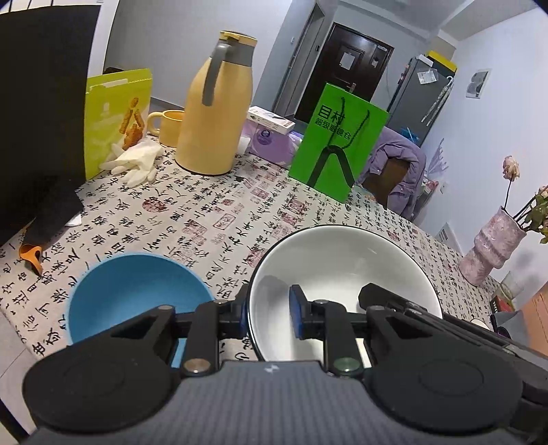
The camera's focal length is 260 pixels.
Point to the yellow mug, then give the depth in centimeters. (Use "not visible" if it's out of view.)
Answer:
(x=168, y=126), 58.1 centimetres
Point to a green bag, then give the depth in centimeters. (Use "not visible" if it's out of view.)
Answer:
(x=337, y=143), 61.3 centimetres
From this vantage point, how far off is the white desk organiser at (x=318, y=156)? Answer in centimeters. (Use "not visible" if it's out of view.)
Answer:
not visible
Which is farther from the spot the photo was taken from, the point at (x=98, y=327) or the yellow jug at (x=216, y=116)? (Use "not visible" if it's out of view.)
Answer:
Of the pair the point at (x=98, y=327) and the yellow jug at (x=216, y=116), the one farther out is the yellow jug at (x=216, y=116).
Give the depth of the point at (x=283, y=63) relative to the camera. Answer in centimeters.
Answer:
Along the camera's viewing axis, the point at (x=283, y=63) is 286.4 centimetres out.
